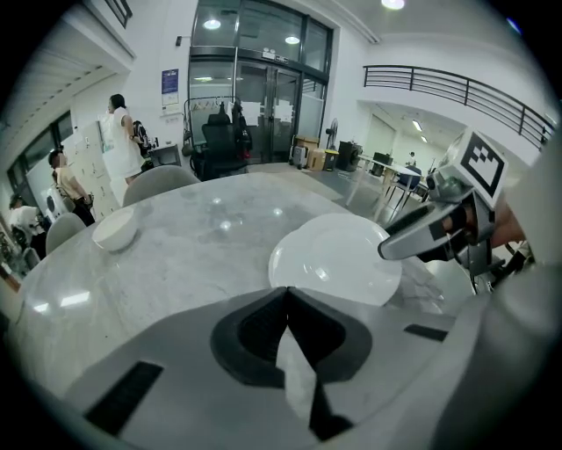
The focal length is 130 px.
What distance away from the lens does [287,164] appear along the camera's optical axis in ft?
11.259

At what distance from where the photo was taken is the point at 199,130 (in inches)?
83.91

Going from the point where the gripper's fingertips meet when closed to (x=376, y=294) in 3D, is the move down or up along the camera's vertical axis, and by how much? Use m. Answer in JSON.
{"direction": "down", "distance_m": 0.037}

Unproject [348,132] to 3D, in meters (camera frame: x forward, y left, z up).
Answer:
(3.578, -2.080, 2.968)

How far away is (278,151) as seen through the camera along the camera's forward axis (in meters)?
3.315

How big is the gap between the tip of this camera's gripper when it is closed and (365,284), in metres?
0.109

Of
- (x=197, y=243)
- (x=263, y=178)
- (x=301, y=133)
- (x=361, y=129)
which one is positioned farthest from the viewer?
(x=361, y=129)

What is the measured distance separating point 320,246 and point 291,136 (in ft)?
12.679

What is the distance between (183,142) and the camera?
1.916 metres

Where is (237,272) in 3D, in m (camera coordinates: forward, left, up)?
(0.168, 0.063, -0.067)

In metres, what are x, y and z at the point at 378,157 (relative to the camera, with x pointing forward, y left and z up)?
(1.317, -1.136, 0.797)

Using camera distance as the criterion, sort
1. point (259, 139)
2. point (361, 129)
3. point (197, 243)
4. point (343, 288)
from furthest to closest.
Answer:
point (361, 129) > point (259, 139) > point (197, 243) > point (343, 288)

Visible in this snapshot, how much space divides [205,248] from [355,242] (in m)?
0.238

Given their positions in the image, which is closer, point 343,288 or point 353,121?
point 343,288

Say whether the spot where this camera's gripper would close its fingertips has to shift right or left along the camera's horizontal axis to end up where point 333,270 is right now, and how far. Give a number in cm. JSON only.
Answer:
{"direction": "right", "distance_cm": 6.1}

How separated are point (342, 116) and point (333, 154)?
146.4 centimetres

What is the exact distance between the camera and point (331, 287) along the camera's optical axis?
159 millimetres

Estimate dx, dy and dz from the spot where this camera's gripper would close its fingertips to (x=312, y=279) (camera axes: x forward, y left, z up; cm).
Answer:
(5.8, -2.9, -2.1)

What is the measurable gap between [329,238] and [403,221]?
0.372ft

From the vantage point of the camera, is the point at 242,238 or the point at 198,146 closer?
the point at 242,238

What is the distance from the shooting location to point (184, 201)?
0.291 metres

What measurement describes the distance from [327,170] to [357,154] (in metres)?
1.307

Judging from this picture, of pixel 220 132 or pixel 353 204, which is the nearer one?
pixel 220 132

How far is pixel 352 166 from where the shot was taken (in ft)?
12.225

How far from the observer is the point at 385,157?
1236mm

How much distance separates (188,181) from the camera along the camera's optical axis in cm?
43.2

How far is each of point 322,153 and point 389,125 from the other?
15.857 feet
